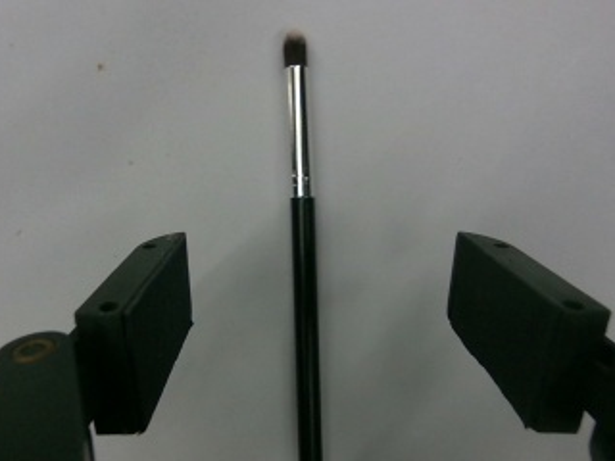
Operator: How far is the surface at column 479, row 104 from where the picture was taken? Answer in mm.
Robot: Approx. 137 millimeters.
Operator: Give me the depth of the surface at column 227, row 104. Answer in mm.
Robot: Approx. 136 millimeters.
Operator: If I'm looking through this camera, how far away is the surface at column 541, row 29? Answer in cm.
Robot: Approx. 13.6 centimeters.
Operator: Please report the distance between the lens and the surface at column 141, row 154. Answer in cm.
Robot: Approx. 13.6 centimeters.
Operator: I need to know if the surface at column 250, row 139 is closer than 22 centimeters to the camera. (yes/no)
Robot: Yes.
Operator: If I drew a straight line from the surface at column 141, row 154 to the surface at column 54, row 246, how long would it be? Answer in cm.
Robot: Approx. 4.3 centimeters.
